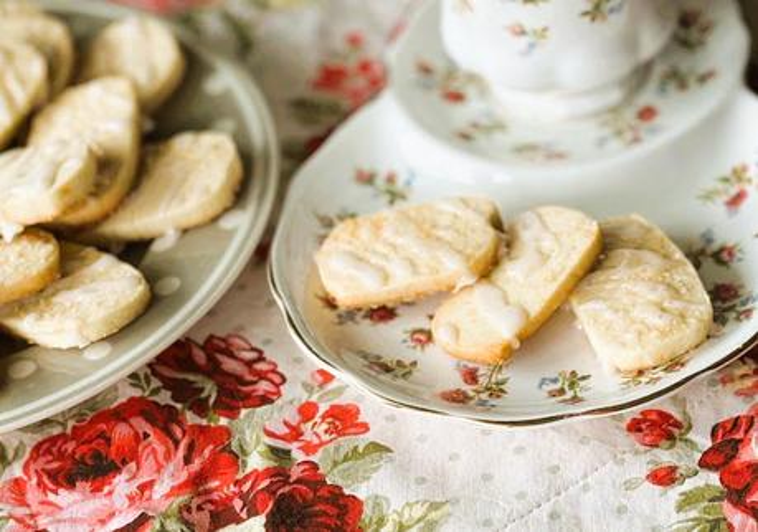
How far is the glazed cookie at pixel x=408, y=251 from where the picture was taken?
The depth is 59.9cm.
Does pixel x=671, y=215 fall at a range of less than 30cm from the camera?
No.
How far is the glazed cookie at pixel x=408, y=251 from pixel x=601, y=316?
7.3cm
